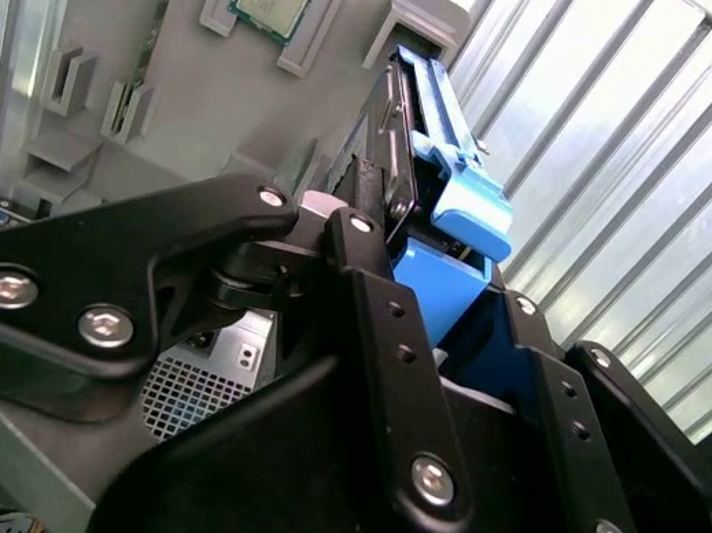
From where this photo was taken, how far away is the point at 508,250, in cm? 13.2 centimetres.
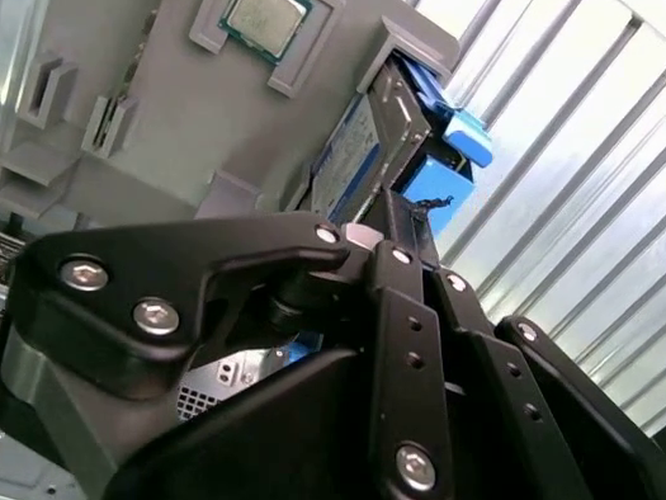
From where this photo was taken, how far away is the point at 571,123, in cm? 31.5 centimetres.
